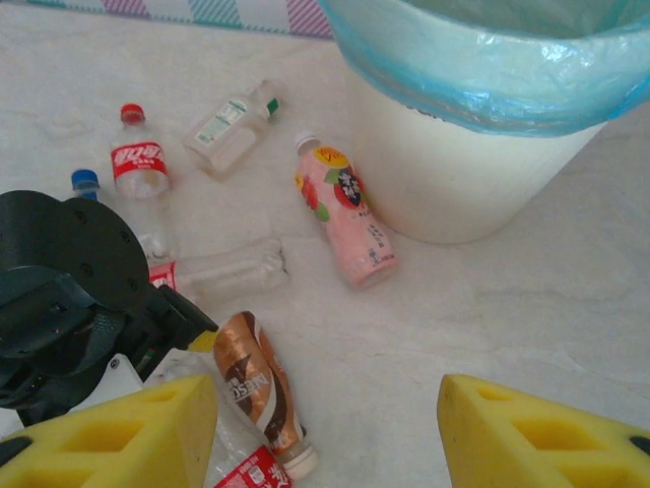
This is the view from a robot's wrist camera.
For my lab report, what is the width of the pink bottle at pixel (x=328, y=183)? (Unit: meters) Reply in plain English. Answer: Approximately 0.061 meters.
So how far away from us is the pink bottle at pixel (x=328, y=183) in this picture? (Unit: meters) Reply in plain English. Answer: It's about 0.449 meters away.
